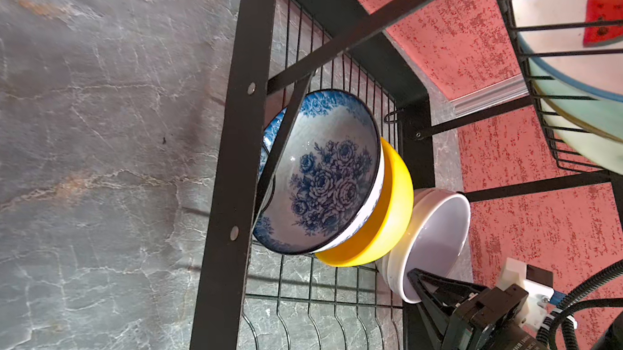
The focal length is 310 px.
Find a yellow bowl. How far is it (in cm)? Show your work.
Position in the image: (380, 234)
Opposite edges: (347, 266), (405, 164)
Size in the image = √((405 - 347)² + (266 - 164)²) = 117 px
Physical size ≈ 9.1 cm
Depth = focal length · physical size / size in the image = 310 · 9.1 / 117 = 24.1 cm
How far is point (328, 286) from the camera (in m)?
0.318
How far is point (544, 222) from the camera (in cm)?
66.0
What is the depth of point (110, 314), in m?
0.183
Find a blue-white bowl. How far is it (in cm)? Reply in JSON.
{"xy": [322, 199], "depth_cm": 26.2}
